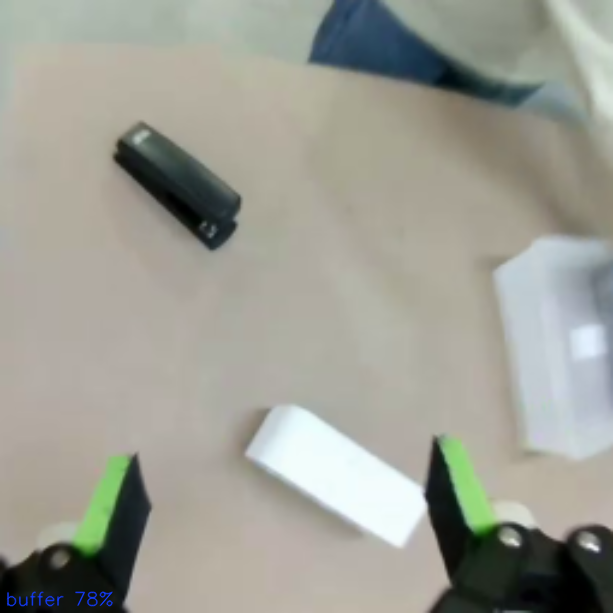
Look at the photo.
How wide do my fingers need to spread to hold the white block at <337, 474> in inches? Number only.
2.0
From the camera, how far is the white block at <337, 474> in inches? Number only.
13.6
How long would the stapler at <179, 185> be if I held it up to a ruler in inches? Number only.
4.9
